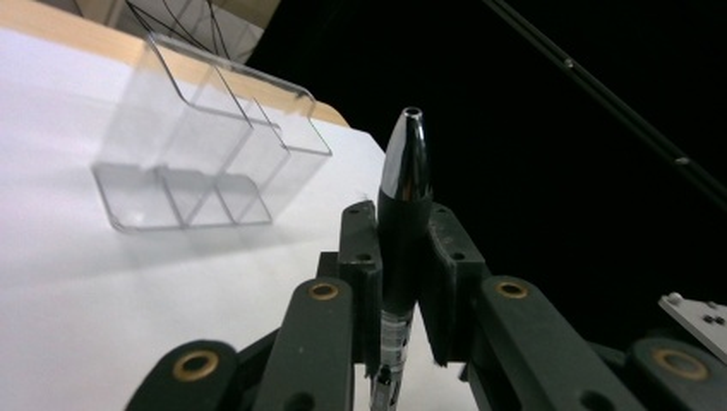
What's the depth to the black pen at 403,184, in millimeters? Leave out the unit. 84
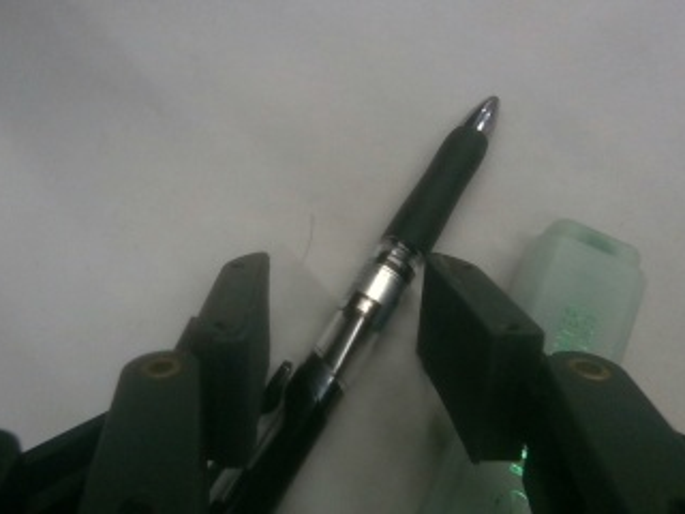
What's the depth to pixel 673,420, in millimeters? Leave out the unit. 110
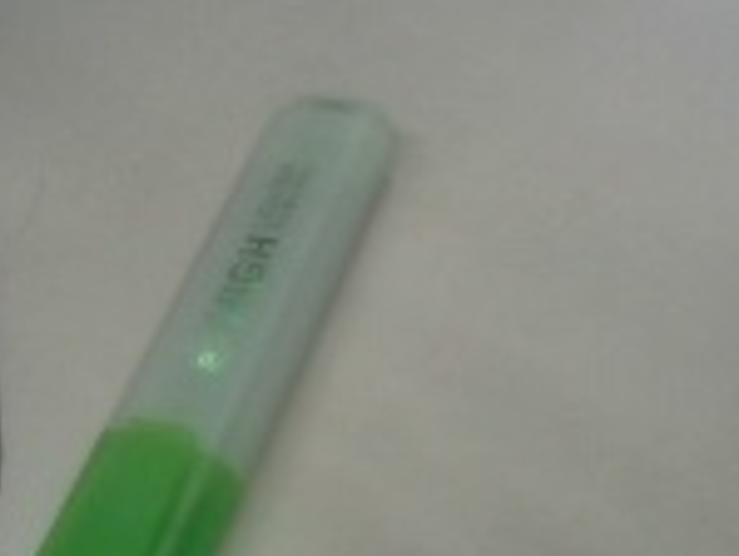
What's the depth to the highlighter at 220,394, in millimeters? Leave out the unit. 170
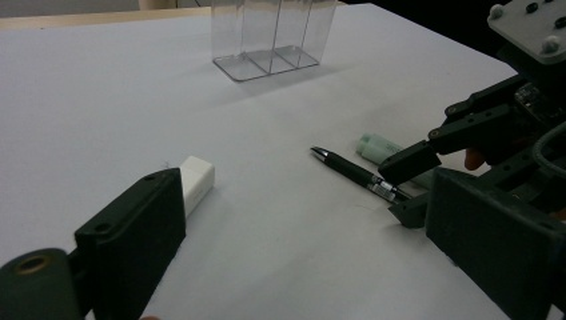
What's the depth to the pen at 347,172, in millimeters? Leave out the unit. 226
